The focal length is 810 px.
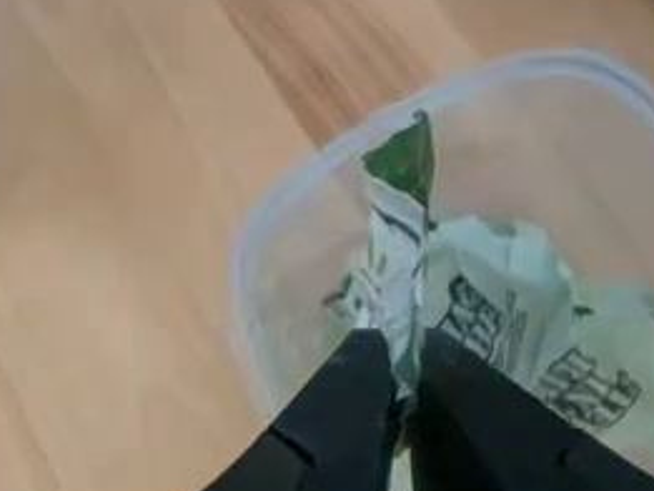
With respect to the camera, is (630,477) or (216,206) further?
(216,206)

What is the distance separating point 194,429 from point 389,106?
0.300 feet

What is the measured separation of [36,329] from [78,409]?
2.3 cm

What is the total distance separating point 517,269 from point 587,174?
0.208ft

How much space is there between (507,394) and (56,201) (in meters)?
0.150

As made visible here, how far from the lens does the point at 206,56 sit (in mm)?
210

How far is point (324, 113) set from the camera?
8.03 inches

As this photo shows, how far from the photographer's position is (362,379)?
8.8 centimetres

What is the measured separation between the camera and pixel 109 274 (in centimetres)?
19.9

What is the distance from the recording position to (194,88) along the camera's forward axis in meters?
0.209

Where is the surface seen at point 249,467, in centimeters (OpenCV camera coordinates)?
(-0.7, 1.8, 6.8)

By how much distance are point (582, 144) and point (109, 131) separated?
0.119m

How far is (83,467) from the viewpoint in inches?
7.40

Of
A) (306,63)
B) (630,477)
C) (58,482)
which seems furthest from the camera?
(306,63)

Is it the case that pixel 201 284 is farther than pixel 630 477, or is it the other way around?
pixel 201 284

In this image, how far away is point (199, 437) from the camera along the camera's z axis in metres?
0.188

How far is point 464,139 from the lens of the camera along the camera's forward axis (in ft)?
0.656

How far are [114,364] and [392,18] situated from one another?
11.2cm

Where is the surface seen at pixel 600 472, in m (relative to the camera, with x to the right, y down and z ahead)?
(0.023, 0.019, 0.069)

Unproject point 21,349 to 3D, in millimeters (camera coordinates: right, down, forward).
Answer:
(-75, 25, 196)

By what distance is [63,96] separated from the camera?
0.211 meters

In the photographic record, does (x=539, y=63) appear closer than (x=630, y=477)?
No

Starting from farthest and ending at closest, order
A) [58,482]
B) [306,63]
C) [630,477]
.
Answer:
[306,63] > [58,482] > [630,477]
